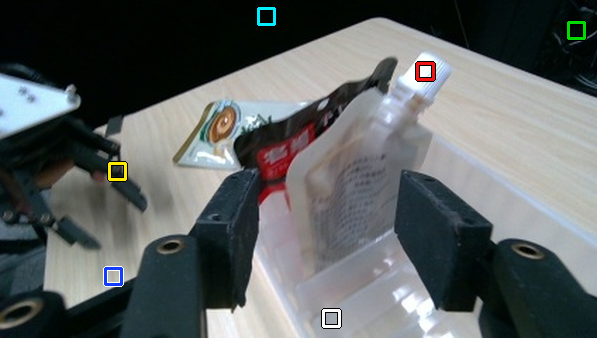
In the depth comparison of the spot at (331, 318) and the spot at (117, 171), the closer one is the spot at (331, 318).
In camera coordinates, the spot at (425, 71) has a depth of 143 mm.
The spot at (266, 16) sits 1081 mm from the camera.
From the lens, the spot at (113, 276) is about 281 mm away.
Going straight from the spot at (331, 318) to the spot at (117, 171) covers 229 mm.
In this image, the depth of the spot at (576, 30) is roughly 1196 mm.
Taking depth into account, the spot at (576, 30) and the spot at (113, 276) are 1687 mm apart.
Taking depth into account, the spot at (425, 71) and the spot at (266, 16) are 1075 mm apart.
